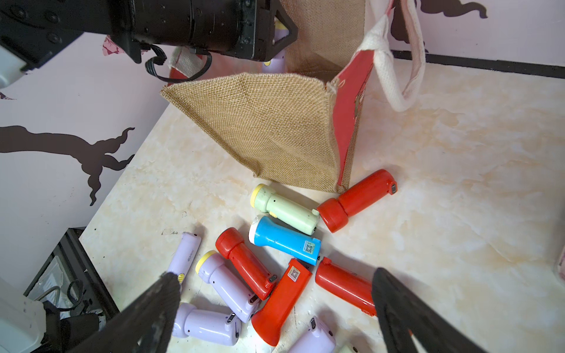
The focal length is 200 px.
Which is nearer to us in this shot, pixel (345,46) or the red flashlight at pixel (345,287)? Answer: red flashlight at pixel (345,287)
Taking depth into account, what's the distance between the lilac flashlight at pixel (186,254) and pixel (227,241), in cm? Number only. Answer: 10.0
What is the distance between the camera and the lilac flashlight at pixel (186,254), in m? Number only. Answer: 0.380
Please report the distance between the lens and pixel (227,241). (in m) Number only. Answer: 0.345
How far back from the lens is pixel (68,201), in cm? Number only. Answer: 56.0
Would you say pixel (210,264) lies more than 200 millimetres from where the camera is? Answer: yes
